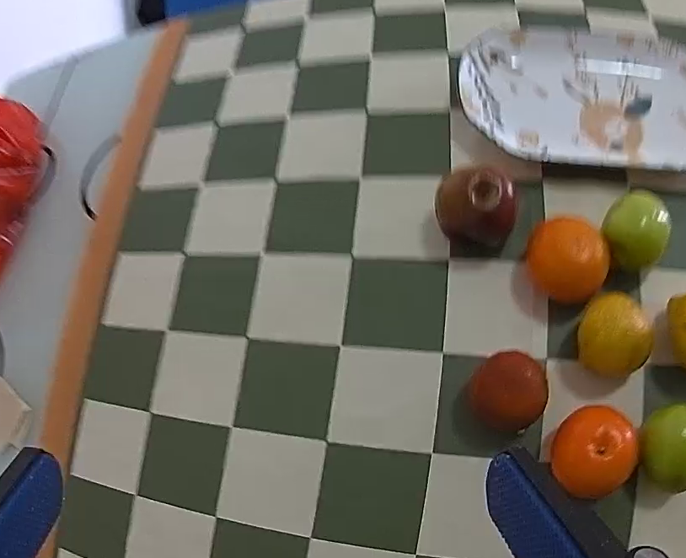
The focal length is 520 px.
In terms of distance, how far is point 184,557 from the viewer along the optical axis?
37.2 centimetres

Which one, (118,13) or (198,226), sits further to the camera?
(118,13)

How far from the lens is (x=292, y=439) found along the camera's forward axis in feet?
1.28

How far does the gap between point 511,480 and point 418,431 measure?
27.6 cm

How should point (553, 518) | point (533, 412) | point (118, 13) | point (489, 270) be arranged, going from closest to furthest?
point (553, 518)
point (533, 412)
point (489, 270)
point (118, 13)

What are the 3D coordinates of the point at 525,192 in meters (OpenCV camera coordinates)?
(0.157, -0.074, 0.420)

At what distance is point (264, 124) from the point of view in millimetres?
508

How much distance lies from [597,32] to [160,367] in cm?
55.5

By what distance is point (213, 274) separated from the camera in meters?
0.46

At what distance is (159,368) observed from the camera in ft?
1.44

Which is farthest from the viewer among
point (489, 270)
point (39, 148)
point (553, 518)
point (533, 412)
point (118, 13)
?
point (118, 13)

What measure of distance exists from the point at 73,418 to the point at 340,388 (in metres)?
0.27

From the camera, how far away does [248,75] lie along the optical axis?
1.770ft

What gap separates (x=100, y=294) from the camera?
482mm

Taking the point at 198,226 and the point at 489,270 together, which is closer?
the point at 489,270

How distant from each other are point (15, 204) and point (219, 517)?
43.2cm

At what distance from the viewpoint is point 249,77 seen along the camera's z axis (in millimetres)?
539

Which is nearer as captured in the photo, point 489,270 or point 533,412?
point 533,412

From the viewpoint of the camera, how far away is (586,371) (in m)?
0.36

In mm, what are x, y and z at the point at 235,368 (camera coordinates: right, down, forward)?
(-89, 75, 422)

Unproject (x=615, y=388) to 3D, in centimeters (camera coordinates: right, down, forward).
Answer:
(21.1, 8.0, 35.0)

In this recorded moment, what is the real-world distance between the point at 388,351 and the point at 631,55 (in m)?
0.38

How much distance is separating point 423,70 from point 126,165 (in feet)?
1.11
